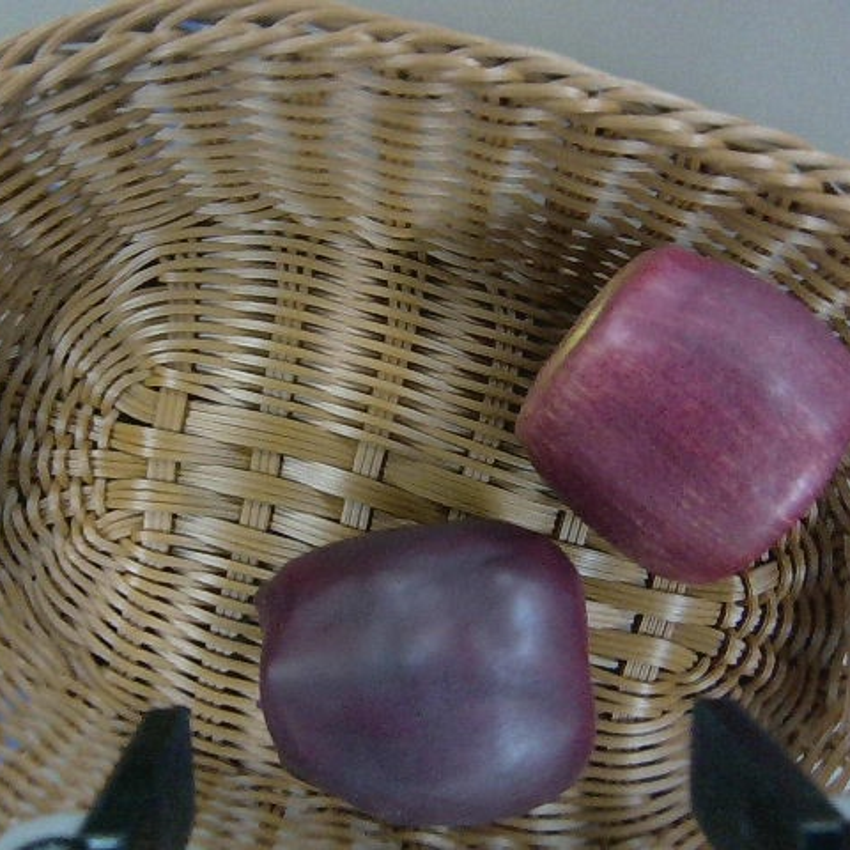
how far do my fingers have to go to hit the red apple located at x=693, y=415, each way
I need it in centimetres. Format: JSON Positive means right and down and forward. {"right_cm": 5.8, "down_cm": -5.7, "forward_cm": 2.7}
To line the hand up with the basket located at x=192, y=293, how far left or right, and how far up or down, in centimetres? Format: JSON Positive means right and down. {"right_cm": -6.7, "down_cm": -8.7}
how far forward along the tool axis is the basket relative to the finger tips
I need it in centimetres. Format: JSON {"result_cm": 9.8}
